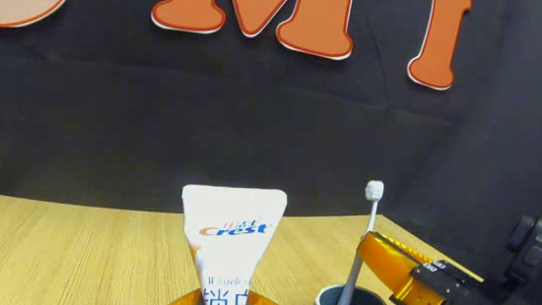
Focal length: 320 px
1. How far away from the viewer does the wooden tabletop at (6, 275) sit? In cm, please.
Estimated at 29.6 centimetres.
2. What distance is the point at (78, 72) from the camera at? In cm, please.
About 44.0 centimetres from the camera.
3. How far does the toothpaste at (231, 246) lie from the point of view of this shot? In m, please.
Depth: 0.123 metres.
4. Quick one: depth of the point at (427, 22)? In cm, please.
The depth is 59.3 centimetres.
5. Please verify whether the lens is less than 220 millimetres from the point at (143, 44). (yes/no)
No.
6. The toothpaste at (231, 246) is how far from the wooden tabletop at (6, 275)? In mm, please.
The distance is about 424 millimetres.
